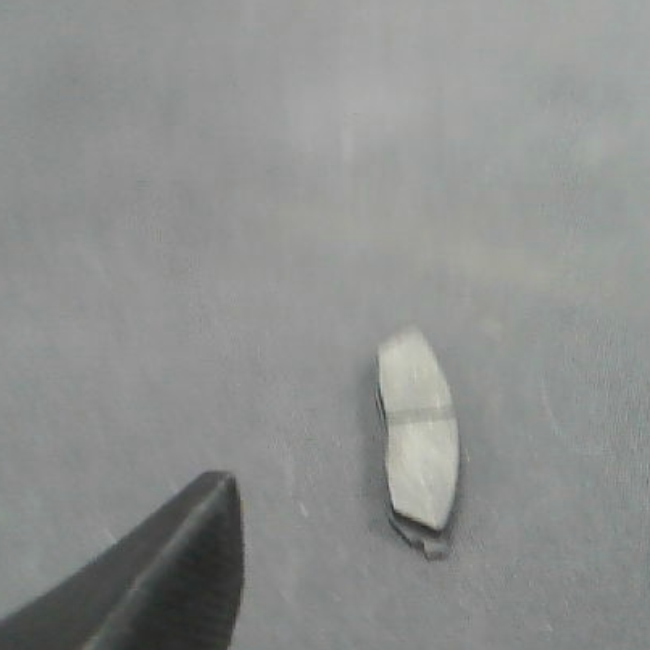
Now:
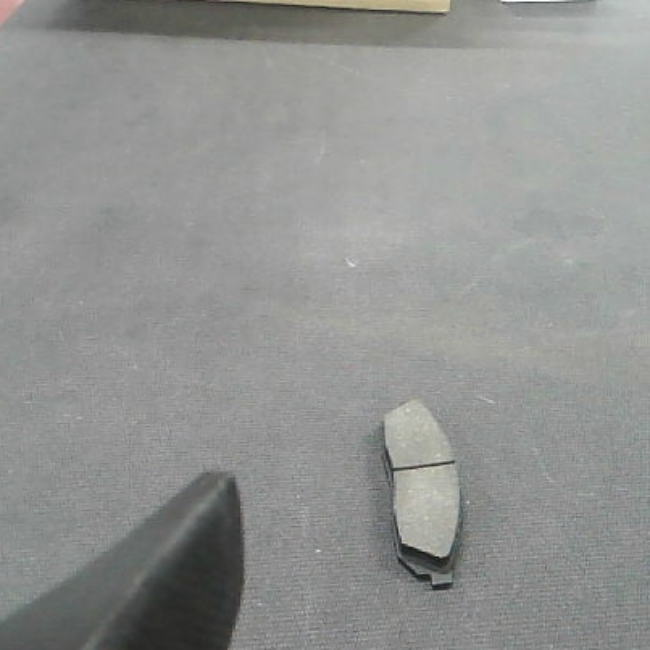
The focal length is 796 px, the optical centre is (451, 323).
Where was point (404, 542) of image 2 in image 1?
[396, 508]
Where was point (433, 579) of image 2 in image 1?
[426, 548]
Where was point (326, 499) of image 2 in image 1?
[314, 447]
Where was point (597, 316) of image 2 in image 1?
[624, 224]
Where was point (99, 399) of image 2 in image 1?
[60, 313]
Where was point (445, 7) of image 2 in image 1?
out of view
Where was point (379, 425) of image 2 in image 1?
[373, 357]
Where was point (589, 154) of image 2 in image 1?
out of view
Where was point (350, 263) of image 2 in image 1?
[346, 141]
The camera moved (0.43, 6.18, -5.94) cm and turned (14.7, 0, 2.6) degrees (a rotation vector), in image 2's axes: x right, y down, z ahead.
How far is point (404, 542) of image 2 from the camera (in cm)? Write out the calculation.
Match in image 1: (396, 508)
Lens distortion: small
With the camera's turn undone = (396, 508) rotated by (-14.7, 0, -2.6) degrees = (405, 745)
Disparity in y = 745 - 542 = 203 px
Pixels from centre = 745 - 323 = 422 px
Depth = (focal length * move down - pixels from centre * move ahead) / disparity = (796 * 6.18 - 422 * (-5.94)) / 203 = (4919.28 - (-2506.68)) / 203 = 7425.96 / 203 = 36.6 cm
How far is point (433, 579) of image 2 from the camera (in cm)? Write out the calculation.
Match in image 1: (426, 548)
Lens distortion: small
With the camera's turn undone = (426, 548) rotated by (-14.7, 0, -2.6) degrees = (440, 793)
Disparity in y = 793 - 579 = 214 px
Pixels from centre = 793 - 323 = 470 px
Depth = (focal length * move down - pixels from centre * move ahead) / disparity = (796 * 6.18 - 470 * (-5.94)) / 214 = (4919.28 - (-2791.8)) / 214 = 7711.08 / 214 = 36.0 cm
